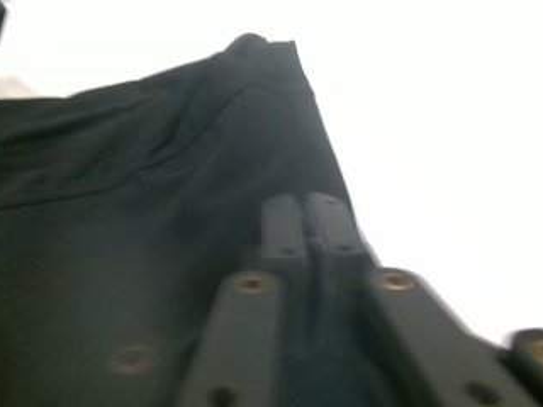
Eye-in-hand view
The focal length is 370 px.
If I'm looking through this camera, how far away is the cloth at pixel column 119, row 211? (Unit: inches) About 6.4 in.
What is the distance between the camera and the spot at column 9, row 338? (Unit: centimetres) Depth: 12.4 cm.
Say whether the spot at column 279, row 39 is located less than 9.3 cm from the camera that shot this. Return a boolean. false
